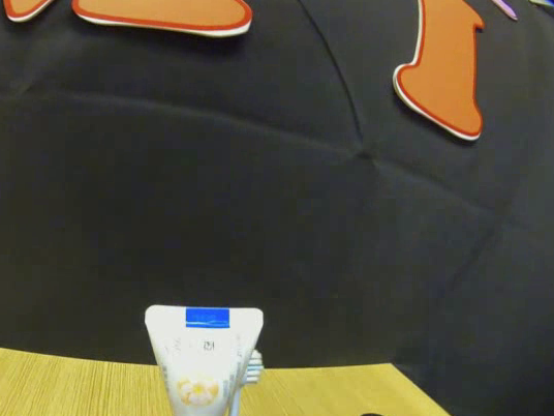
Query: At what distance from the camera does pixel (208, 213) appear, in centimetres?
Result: 29.8 cm
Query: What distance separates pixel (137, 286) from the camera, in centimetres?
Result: 29.2 cm
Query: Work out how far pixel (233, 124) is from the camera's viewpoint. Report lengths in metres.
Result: 0.286 m
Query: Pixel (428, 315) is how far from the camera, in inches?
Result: 17.5 in
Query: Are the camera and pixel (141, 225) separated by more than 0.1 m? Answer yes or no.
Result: yes
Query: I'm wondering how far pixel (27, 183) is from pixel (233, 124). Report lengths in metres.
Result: 0.193 m
